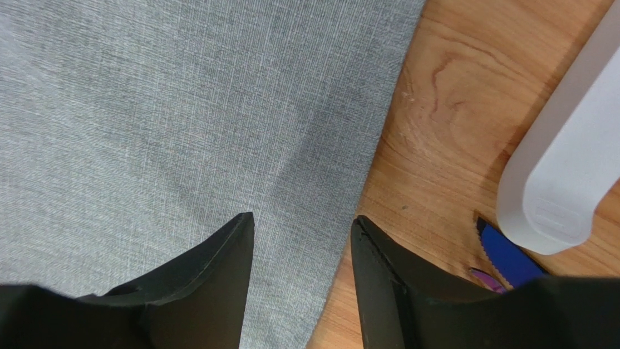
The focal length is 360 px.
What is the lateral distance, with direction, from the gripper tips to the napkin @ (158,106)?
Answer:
Left 2.5 inches
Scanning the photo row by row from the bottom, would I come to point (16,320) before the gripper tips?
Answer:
Yes
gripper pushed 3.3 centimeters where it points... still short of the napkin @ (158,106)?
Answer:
Yes
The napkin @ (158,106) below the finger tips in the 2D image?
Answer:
No
